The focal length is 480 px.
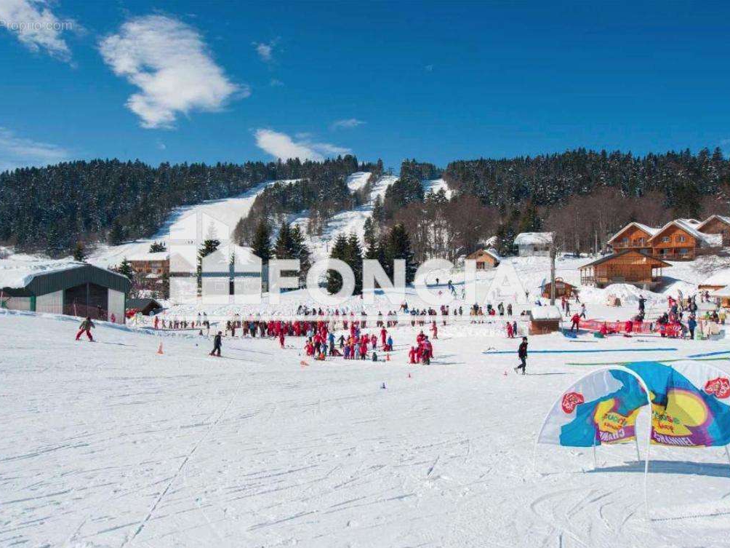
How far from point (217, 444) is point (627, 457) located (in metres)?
6.63

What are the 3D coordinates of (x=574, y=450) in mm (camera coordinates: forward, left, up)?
(7923, -3458, -2917)

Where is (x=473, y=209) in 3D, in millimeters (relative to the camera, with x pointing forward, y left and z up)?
(74113, -16806, 10013)

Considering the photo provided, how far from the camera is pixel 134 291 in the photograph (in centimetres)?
5542

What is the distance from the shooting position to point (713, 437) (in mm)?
5696

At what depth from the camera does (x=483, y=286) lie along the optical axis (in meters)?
43.1

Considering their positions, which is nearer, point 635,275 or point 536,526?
point 536,526

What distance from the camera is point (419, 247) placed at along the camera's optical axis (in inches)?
2695

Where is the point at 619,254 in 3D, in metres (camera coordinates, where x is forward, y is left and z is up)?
(44.85, -23.68, 1.82)

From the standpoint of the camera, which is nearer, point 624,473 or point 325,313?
point 624,473

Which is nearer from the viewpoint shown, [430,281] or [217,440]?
[217,440]

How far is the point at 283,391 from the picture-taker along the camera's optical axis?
12254mm

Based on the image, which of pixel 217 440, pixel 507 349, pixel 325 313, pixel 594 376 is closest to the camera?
pixel 594 376

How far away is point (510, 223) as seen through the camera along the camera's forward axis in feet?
247

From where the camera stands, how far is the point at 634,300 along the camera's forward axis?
36.4m

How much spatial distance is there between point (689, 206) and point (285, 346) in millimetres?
74771

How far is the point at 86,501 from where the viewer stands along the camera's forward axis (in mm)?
5515

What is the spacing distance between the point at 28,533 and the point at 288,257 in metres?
49.9

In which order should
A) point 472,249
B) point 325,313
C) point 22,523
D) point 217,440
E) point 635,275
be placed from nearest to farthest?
point 22,523 → point 217,440 → point 325,313 → point 635,275 → point 472,249

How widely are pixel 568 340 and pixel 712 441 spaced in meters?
17.9

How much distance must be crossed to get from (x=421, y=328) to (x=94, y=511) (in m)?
23.6

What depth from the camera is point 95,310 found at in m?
27.9

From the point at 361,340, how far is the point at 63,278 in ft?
58.3
